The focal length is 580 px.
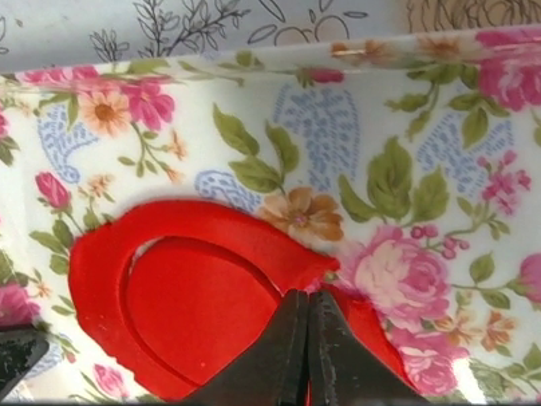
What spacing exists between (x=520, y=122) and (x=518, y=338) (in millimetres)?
62

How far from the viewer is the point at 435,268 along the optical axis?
0.152 metres

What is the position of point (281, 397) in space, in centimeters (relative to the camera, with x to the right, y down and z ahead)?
(0.2, 2.7, 8.0)

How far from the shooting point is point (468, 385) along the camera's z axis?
0.550ft

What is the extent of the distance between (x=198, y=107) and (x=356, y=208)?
50mm

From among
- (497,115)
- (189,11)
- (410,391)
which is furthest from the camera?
(189,11)

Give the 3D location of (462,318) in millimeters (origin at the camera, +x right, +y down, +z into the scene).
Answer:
(54, 32, 157)

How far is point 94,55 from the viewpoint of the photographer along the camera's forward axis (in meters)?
0.168

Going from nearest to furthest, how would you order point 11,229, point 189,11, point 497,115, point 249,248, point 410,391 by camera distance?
point 410,391 < point 497,115 < point 189,11 < point 249,248 < point 11,229

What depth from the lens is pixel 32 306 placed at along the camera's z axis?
0.771 feet

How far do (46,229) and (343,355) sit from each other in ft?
0.473

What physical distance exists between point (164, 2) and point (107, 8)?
18mm

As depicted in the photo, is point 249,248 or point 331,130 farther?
point 249,248

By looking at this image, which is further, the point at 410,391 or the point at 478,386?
the point at 478,386

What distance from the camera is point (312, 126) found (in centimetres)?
14.7

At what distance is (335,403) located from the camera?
2.96 inches

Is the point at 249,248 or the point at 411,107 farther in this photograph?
the point at 249,248

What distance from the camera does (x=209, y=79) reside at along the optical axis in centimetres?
15.2

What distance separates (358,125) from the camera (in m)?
0.142

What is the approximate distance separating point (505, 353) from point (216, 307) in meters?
0.089

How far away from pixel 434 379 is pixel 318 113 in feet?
0.292

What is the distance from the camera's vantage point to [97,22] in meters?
0.162

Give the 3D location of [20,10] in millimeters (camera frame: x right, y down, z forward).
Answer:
(-70, -54, 171)
